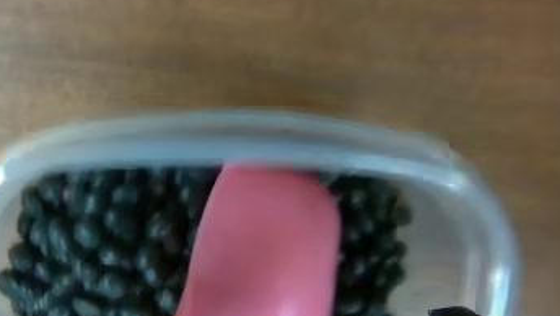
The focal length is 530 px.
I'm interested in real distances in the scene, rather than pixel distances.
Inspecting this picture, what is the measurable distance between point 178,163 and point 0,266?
0.066m

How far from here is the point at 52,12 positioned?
18.8cm

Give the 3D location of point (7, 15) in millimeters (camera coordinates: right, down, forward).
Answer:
(-104, -55, 186)

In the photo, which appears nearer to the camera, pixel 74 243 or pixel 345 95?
pixel 74 243

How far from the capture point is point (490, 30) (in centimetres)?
21.8

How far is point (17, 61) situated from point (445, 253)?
0.193 metres

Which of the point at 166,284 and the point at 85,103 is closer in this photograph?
the point at 166,284

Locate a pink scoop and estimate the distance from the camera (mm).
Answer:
(258, 285), 150 mm

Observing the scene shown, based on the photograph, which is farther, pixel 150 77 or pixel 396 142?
pixel 150 77

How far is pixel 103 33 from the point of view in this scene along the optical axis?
0.193 m

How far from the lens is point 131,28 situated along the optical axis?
0.639 ft

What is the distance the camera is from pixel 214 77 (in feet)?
0.673

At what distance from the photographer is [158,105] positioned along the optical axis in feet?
0.670

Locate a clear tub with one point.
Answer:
(222,131)

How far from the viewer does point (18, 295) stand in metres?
0.152

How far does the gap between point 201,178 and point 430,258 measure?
0.128 m

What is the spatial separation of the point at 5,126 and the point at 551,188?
224 millimetres

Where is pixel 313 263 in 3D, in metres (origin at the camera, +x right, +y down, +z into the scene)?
(0.009, 0.030, 0.156)

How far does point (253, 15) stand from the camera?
0.201m
